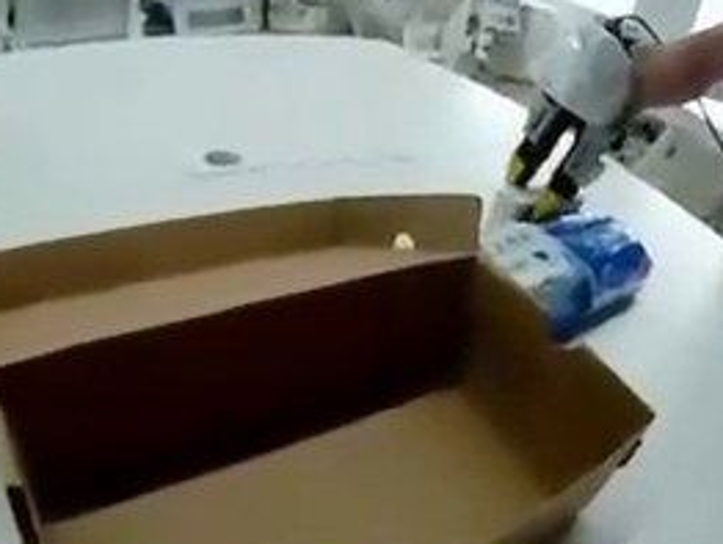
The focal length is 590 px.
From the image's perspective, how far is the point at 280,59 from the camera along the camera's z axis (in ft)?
3.305

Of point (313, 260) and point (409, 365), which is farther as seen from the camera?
point (313, 260)

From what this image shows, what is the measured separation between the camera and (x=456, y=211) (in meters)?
0.388

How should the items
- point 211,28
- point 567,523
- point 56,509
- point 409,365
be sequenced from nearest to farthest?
point 56,509 → point 567,523 → point 409,365 → point 211,28

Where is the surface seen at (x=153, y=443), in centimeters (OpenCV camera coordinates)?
(-10.5, 8.7, 27.6)

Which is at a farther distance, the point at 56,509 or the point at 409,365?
the point at 409,365

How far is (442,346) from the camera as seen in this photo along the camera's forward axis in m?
0.386

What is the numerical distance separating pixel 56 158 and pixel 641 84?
564 millimetres

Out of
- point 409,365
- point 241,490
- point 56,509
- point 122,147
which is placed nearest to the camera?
point 56,509

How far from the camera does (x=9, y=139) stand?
1.881 ft

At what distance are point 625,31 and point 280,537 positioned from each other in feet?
1.516

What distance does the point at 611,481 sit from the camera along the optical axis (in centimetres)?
35.4

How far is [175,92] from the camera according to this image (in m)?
0.769

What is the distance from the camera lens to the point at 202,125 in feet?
2.235

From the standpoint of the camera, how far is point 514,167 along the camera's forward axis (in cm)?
55.0

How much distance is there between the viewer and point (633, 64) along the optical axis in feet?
1.403

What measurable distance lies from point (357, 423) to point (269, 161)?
368mm

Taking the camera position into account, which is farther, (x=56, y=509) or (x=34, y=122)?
(x=34, y=122)

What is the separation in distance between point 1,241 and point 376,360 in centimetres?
32.1

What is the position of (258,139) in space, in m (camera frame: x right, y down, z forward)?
(-0.118, -0.158, 0.677)

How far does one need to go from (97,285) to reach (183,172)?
0.226 meters

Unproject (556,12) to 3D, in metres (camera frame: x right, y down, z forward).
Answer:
(1.736, -2.226, 4.510)

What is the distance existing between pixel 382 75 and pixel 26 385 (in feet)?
3.075
